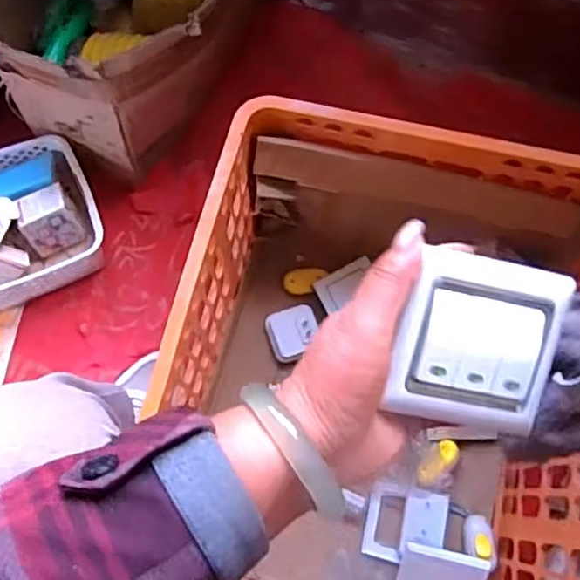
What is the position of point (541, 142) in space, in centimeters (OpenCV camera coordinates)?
(39.5, -23.7, 103.4)

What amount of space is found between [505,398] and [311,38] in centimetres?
82.1

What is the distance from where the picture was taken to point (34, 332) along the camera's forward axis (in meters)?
0.846

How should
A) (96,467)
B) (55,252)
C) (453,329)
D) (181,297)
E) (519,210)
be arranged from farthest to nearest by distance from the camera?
(55,252) → (519,210) → (181,297) → (453,329) → (96,467)

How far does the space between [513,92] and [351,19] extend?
0.905 feet

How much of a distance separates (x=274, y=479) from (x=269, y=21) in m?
0.879

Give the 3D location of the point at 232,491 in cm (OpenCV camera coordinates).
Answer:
(-2.6, 8.8, 28.4)

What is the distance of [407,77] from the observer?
100.1cm

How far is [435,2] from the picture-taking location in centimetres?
92.1

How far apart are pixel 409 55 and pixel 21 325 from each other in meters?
0.701

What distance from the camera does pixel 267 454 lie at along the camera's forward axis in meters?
0.293

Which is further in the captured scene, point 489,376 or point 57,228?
point 57,228

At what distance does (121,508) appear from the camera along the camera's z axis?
0.279 metres

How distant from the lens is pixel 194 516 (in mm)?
279

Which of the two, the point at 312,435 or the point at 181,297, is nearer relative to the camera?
the point at 312,435

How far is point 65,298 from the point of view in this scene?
862mm

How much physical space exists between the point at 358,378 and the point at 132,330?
0.580 m

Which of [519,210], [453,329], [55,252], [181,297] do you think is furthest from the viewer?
[55,252]

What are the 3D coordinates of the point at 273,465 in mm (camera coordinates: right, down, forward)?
(-9, 78, 293)

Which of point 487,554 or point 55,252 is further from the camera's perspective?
point 55,252

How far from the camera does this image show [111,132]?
0.767m

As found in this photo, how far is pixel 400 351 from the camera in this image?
32.6 cm

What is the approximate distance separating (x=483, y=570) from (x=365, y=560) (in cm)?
12.7
